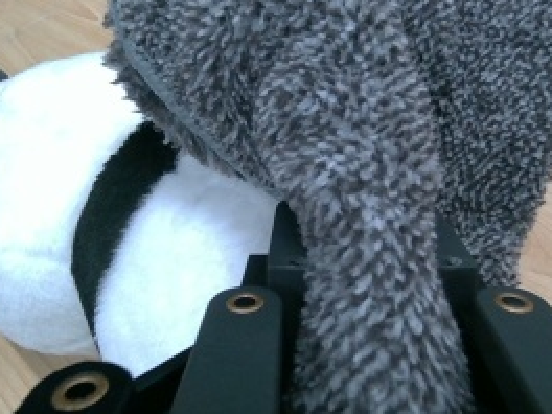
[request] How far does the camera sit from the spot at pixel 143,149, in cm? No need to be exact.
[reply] 14 cm.
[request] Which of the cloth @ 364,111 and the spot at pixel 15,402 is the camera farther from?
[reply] The spot at pixel 15,402.
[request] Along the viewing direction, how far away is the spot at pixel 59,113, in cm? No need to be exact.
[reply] 17 cm.
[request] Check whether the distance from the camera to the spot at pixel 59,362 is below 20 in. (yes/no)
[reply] Yes.
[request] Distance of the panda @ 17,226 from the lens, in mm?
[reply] 145 mm.
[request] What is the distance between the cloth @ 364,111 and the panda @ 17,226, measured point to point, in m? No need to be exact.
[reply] 0.12 m.
